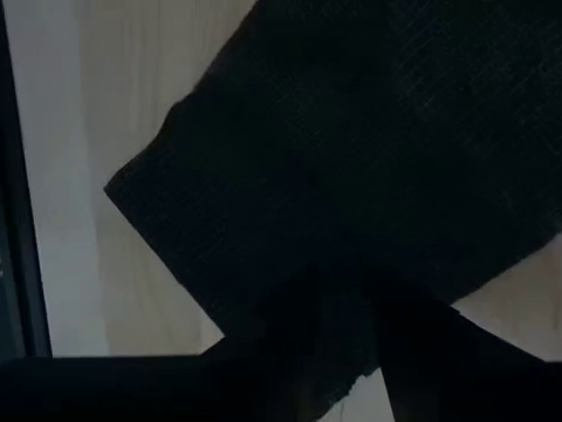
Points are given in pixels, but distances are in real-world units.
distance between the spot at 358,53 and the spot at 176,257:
0.085 metres
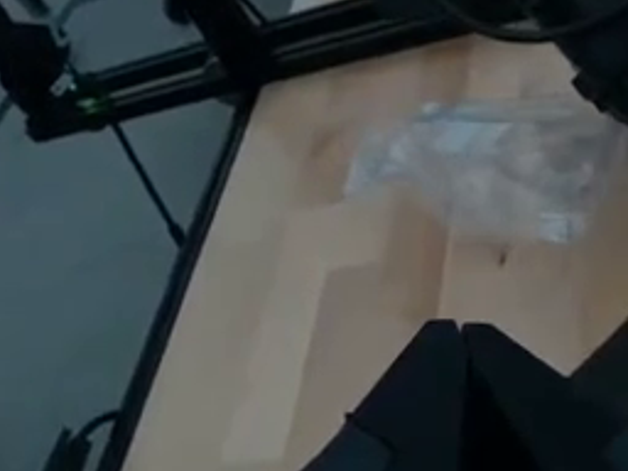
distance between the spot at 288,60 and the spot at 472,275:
0.320 metres
